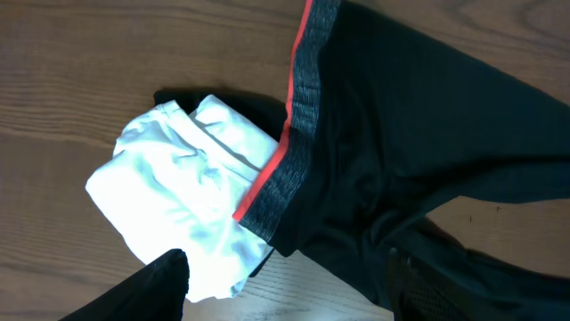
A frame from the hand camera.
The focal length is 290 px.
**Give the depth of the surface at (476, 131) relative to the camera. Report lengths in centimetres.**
38.3 centimetres

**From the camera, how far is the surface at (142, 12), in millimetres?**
421 millimetres

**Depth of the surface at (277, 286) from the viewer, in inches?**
15.3 inches

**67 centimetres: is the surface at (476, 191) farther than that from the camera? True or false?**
false

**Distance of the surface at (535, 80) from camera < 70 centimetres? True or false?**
true

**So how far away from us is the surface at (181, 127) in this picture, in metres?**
0.336 metres

